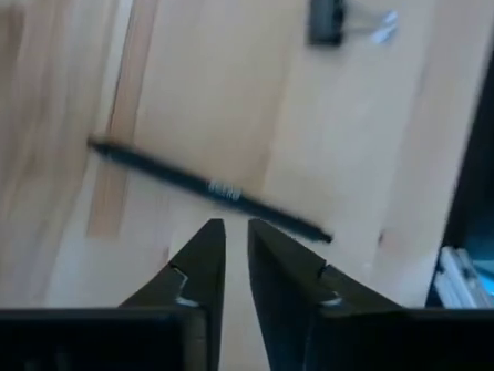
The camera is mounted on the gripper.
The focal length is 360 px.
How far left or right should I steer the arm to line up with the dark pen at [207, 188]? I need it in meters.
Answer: Left 0.011m
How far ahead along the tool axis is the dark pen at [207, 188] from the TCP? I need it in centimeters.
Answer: 8.3cm
